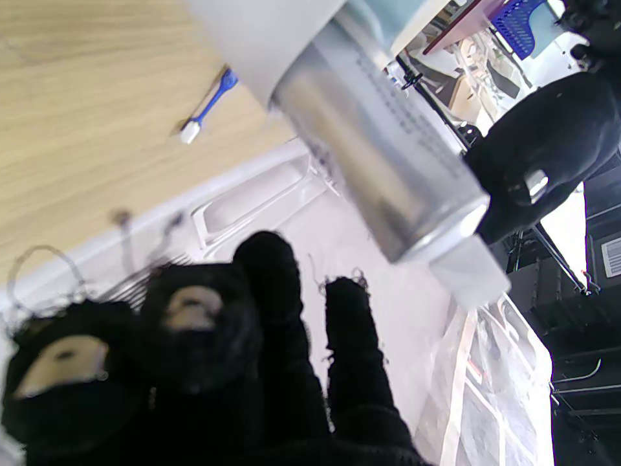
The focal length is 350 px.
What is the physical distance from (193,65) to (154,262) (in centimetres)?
34.1

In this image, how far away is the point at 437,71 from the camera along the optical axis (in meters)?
1.641

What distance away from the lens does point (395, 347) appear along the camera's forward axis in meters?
0.762

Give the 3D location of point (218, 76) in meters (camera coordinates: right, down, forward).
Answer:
(-0.090, -0.152, 0.342)

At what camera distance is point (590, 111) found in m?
0.207

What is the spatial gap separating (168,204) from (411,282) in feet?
2.085

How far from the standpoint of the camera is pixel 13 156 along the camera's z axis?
0.229 m

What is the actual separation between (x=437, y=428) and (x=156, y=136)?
73.4 cm

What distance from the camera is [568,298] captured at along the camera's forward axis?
2.999 meters

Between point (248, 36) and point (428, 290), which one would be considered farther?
point (428, 290)

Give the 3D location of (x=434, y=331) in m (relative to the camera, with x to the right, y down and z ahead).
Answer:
(0.303, 0.243, 0.878)

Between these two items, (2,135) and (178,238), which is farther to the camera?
(178,238)

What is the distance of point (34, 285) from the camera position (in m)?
0.424

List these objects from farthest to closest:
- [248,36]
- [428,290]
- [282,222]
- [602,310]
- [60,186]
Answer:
[602,310]
[428,290]
[282,222]
[60,186]
[248,36]

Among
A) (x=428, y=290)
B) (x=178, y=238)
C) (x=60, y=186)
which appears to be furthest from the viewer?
(x=428, y=290)

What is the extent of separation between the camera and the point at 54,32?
0.175 meters

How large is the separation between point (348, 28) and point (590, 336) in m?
3.906

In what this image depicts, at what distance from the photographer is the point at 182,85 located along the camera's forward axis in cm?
31.1

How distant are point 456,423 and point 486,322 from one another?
0.402m

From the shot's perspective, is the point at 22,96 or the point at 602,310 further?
the point at 602,310

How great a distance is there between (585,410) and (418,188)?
12.932ft

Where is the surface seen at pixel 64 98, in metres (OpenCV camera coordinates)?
(-0.158, -0.086, 0.219)

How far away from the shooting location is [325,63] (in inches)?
4.22
